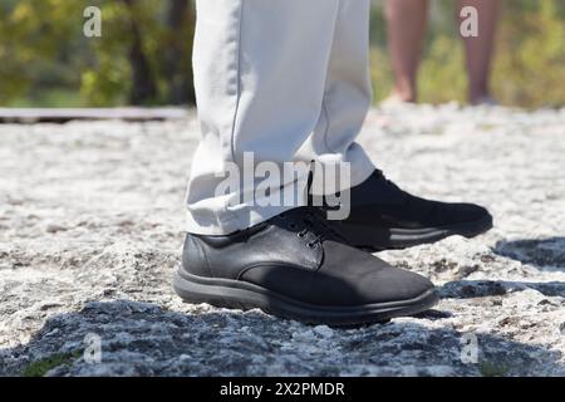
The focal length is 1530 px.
> How far into the scene is the black leather shoe at (x=298, y=275), counting from the camera, in meters? Round it.
Around 1.7 m.
> I'd like the distance from the camera to the shoe sole at (x=289, y=305). In meters, please. Round it.
It's roughly 1.7 m from the lens.
> Please compute the straight-line distance between the spot at pixel (x=24, y=303) and the shoe sole at (x=289, y=305). In meters, please. Round it.
That's roughly 0.3 m.
> Based on this photo, what's the distance between the spot at pixel (x=0, y=277) and the black leather shoe at (x=298, y=275), in meters? Round it.
I get 0.4 m.
> What's the z-distance of the spot at pixel (x=24, y=303) from the camera, in meters? Round it.
Depth: 1.8 m.
> Does the spot at pixel (x=462, y=333) appear deeper in the image than the spot at pixel (x=0, y=277)? Return a boolean.
false
> Depth estimate for the spot at pixel (x=273, y=283), please. In meters, please. Round it.
1.7 m or so.
